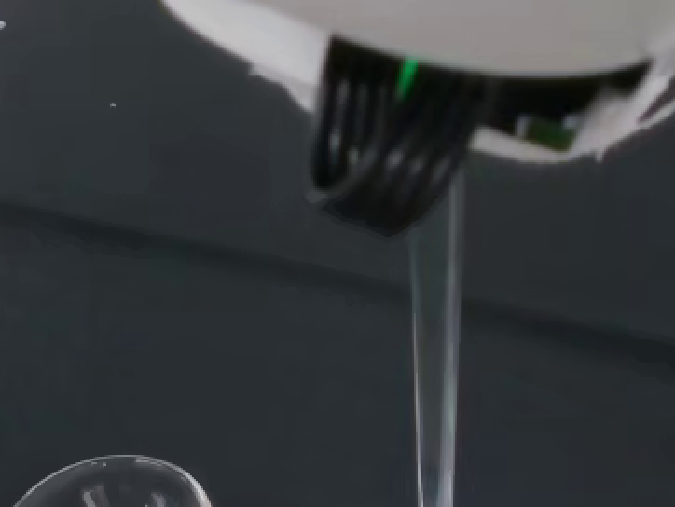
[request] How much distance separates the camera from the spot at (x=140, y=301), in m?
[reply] 0.607 metres.
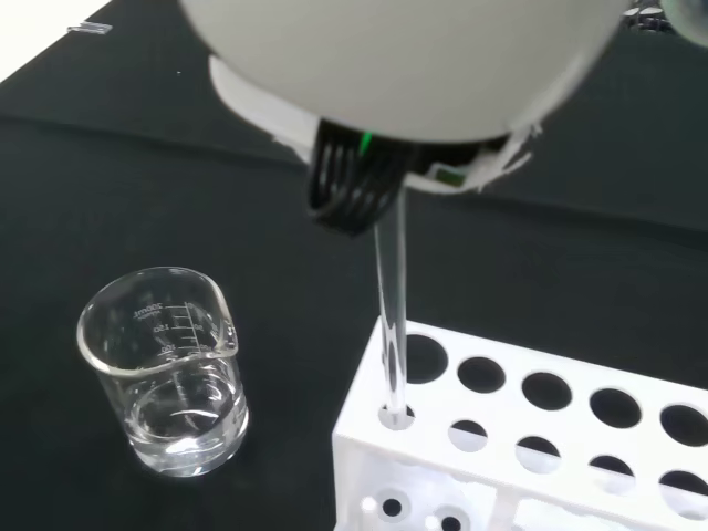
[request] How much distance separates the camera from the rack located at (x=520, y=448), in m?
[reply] 0.294 metres.
